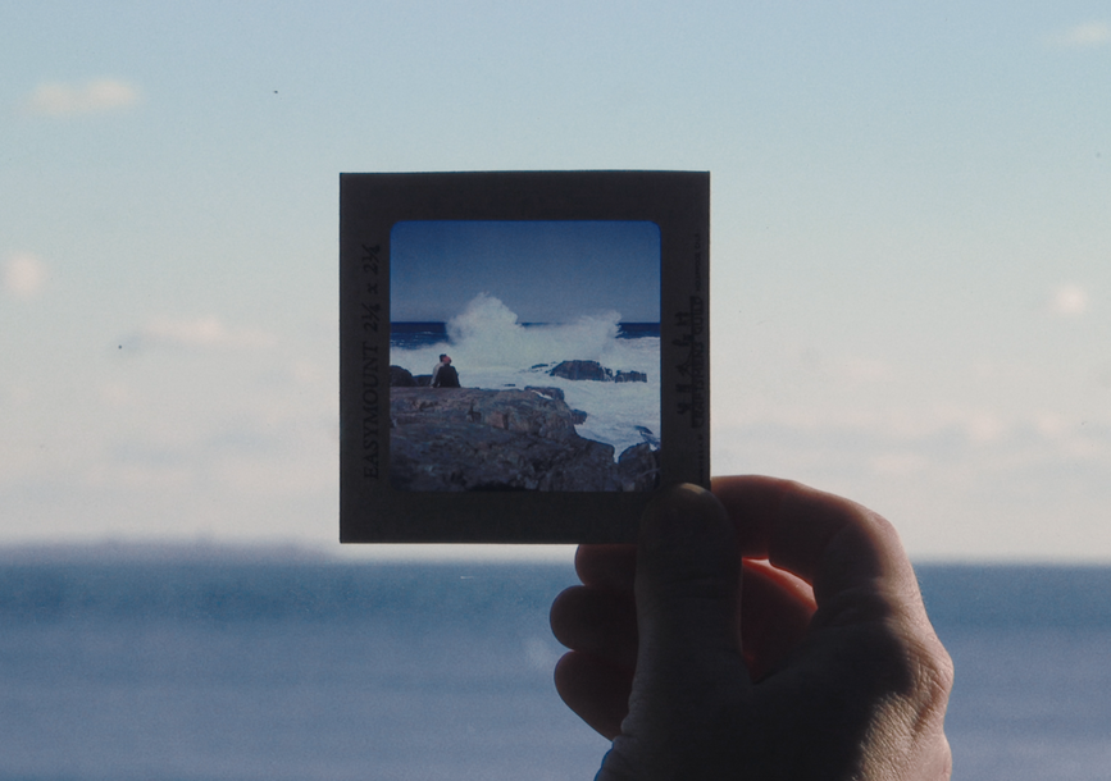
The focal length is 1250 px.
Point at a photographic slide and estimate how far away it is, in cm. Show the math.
Location: (519, 351)
Opposite edges: (345, 540), (686, 174)
Apparent span = √((686 − 345)² + (540 − 174)²) = 500 px
Real span ≈ 9.5 cm
Distance = focal length × real span / apparent span = 1250 × 9.5 / 500 = 23.8 cm
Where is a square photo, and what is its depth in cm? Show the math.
Location: (524, 356)
Opposite edges: (501, 220), (547, 489)
Apparent span = √((547 − 501)² + (489 − 220)²) = 273 px
Real span ≈ 5.2 cm
Distance = focal length × real span / apparent span = 1250 × 5.2 / 273 = 23.8 cm
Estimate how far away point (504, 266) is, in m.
0.239
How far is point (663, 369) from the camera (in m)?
0.237
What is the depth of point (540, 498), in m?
0.235
